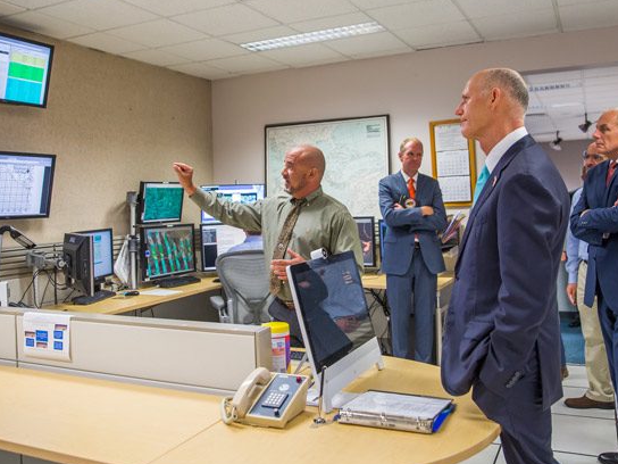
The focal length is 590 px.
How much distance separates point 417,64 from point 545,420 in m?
4.23

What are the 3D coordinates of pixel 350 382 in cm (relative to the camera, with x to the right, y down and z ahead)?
(13, 48, 188)

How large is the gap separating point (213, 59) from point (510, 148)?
4214 mm

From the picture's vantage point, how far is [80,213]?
482cm

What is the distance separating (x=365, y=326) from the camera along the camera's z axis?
202 cm

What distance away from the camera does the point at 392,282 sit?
4091 millimetres

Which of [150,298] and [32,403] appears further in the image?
[150,298]

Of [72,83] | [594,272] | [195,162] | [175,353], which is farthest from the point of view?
[195,162]

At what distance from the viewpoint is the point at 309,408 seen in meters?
1.77

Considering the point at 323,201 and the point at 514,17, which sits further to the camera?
the point at 514,17

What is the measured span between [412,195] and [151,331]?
2.58m

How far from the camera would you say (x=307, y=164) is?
2.84 metres

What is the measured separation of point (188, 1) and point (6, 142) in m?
1.63

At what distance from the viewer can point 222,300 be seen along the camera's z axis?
4.68 m

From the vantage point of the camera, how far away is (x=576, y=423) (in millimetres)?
3486

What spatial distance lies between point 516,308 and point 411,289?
2582mm

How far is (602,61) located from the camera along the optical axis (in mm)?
4686

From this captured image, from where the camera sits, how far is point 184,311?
575 centimetres

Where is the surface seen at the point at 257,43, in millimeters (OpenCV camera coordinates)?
(-428, -1563, 4937)

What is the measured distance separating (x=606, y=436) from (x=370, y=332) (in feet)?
6.76

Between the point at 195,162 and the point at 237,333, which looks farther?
the point at 195,162

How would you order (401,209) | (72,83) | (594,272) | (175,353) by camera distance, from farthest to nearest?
(72,83) > (401,209) > (594,272) > (175,353)

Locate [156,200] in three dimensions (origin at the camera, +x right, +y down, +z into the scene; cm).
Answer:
(-136, -28, 534)
